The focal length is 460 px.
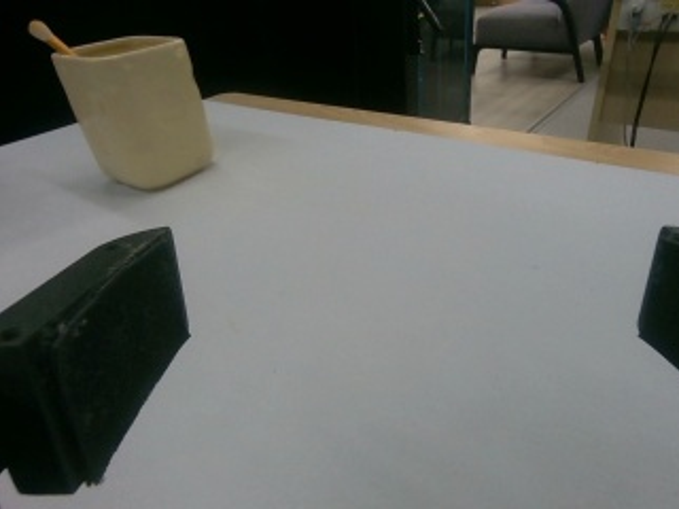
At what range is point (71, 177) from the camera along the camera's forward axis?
46.8 cm

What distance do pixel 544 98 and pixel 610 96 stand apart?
1.57 metres

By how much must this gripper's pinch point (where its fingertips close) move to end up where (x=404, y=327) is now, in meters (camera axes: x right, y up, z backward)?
(0.015, -0.031, -0.124)

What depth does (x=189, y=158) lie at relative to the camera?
42.1cm

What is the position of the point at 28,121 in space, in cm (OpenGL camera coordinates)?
(-49.8, 21.4, -78.3)

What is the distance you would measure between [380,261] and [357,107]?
1.41 metres

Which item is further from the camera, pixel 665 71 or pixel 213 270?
pixel 665 71

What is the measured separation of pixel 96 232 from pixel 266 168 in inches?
5.92

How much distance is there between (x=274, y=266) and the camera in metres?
0.30

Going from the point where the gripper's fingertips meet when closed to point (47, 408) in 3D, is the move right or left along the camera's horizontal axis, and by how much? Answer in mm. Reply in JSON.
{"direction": "left", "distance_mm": 55}

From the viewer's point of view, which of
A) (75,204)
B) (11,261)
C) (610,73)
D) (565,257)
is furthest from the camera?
(610,73)

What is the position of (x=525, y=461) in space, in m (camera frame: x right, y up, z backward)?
(0.070, -0.078, -0.167)

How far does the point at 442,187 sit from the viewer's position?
1.193 feet

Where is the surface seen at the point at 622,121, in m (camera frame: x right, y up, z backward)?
(0.892, 0.419, -1.375)

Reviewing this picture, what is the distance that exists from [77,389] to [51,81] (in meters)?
0.92

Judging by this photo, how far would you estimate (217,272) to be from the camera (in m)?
0.30

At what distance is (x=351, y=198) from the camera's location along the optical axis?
1.198ft

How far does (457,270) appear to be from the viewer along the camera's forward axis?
27.1 centimetres

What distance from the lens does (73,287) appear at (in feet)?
0.23

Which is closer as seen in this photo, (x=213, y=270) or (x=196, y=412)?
(x=196, y=412)

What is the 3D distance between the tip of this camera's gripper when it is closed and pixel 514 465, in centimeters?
10.2

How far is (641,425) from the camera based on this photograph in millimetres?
170

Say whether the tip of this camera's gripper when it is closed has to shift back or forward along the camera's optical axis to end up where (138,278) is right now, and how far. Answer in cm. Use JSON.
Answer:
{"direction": "back", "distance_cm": 3.4}

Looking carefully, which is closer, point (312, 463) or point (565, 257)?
point (312, 463)

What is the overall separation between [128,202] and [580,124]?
2555mm

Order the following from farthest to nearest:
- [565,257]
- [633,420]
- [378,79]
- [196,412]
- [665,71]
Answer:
[378,79], [665,71], [565,257], [196,412], [633,420]

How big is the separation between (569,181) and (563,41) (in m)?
3.26
